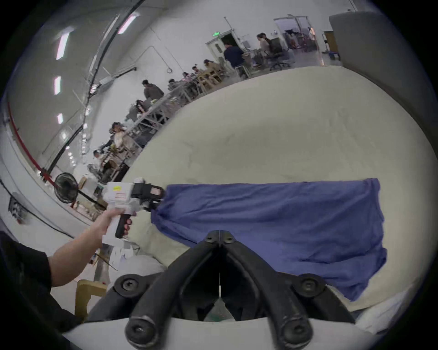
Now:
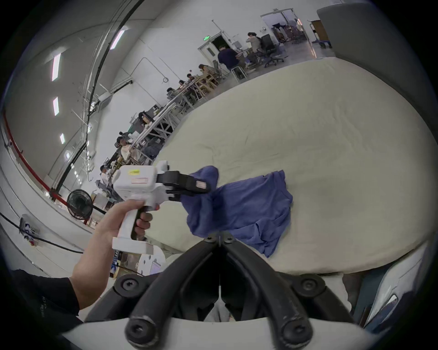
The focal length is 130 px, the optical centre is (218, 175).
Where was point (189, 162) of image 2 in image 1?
[169, 157]
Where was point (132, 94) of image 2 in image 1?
[134, 81]
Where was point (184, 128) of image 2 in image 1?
[175, 121]
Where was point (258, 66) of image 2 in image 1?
[263, 68]
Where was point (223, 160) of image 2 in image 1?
[200, 160]
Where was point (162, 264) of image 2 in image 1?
[131, 259]
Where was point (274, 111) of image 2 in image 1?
[264, 112]
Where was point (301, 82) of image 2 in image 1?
[301, 85]
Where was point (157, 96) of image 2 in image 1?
[160, 85]
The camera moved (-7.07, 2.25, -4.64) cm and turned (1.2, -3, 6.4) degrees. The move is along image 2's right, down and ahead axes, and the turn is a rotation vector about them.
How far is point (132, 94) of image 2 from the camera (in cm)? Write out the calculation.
In image 1: (134, 81)
Lens distortion: too large to triangulate
Estimated depth ≈ 686.3 cm
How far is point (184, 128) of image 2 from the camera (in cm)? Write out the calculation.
In image 1: (175, 121)
Lens distortion: too large to triangulate
Estimated depth ≈ 124.8 cm
